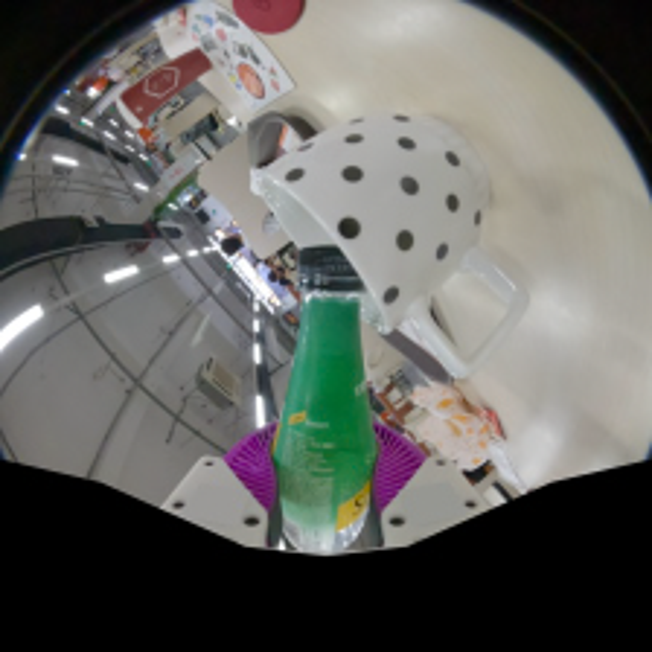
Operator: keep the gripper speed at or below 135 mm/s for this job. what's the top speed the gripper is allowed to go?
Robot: the gripper can go up to 135 mm/s.
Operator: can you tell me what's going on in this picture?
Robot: a gripper with purple fingers is holding a green bottle with its dark cap end at the mouth of a white mug with dark spots, over a pale surface in a room with ceiling lights.
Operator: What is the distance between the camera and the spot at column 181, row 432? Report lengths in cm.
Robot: 331.6 cm
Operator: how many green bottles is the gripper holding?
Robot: just one
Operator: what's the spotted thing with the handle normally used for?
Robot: it's a mug, normally used for drinking things like coffee or tea.
